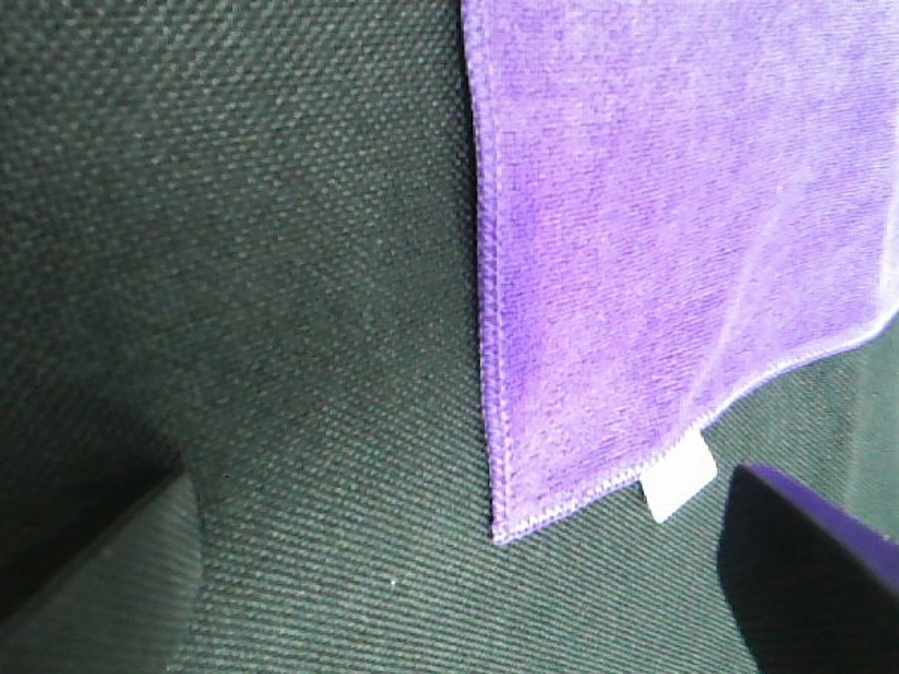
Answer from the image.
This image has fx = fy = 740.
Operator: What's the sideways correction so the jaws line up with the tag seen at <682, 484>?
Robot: right by 6.1 cm
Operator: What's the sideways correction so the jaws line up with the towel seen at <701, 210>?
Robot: right by 5.9 cm
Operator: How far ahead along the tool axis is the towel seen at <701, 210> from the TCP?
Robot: about 7.3 cm
